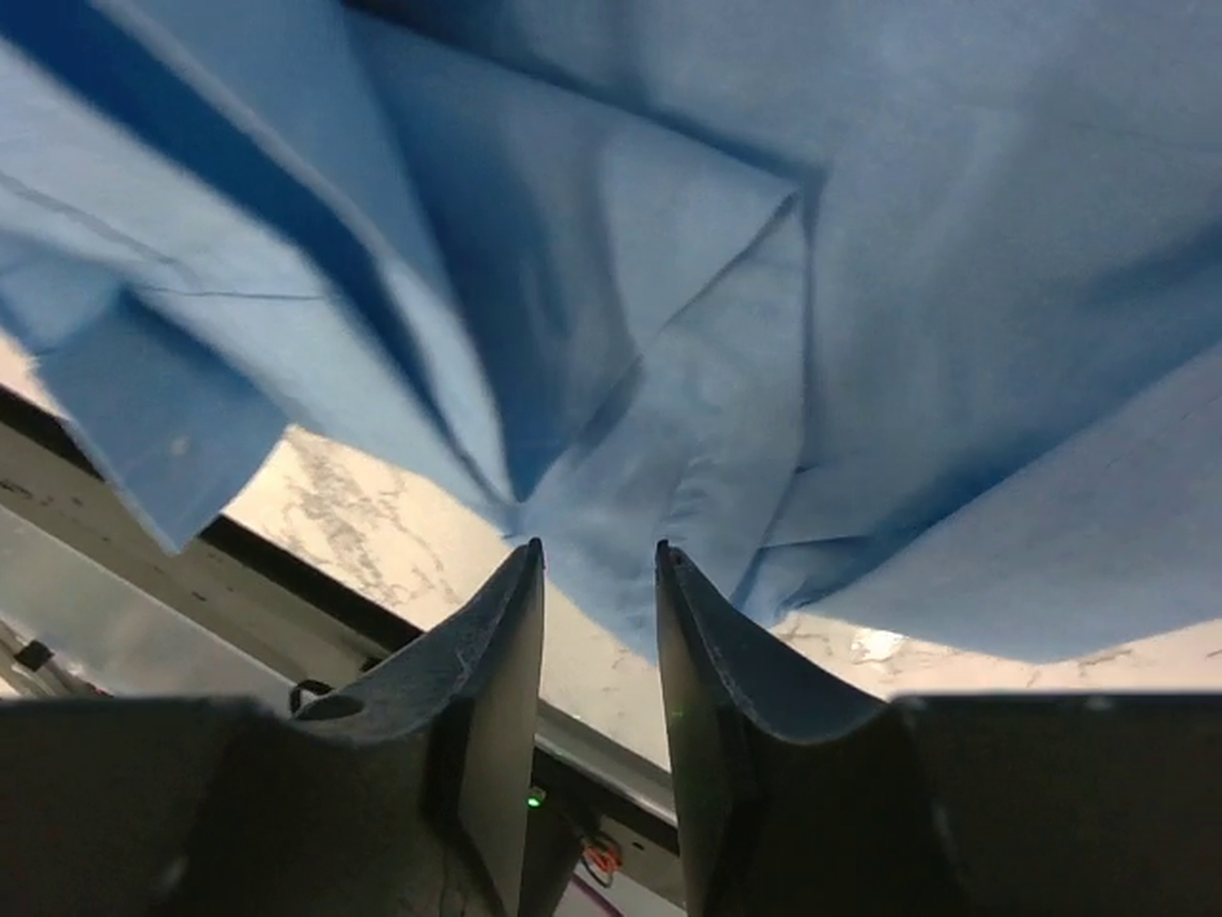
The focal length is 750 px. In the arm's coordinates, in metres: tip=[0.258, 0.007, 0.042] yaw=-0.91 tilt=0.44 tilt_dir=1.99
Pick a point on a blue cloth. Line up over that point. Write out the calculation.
Blue cloth: pixel (860, 287)
Where the gripper would land: (656, 464)
Error right in the picture: about 0.034 m
Error up in the picture: about 0.053 m
Picture right, in the arm's axes = (cos(yaw), sin(yaw)) = (cos(-0.91), sin(-0.91)) = (0.614, -0.790)
Picture up, in the arm's axes = (-sin(yaw), cos(yaw)) = (0.790, 0.614)
Move = error right * picture right + error up * picture up = 0.034 * (0.614, -0.790) + 0.053 * (0.790, 0.614) = (0.063, 0.006) m
Goal = tip + move = (0.258, 0.007) + (0.063, 0.006) = (0.321, 0.013) m
Length of the move = sqrt(0.063^2 + 0.006^2) = 0.063 m
Lined up before moving (within 0.02 m)? 0.063 >= 0.02, so no
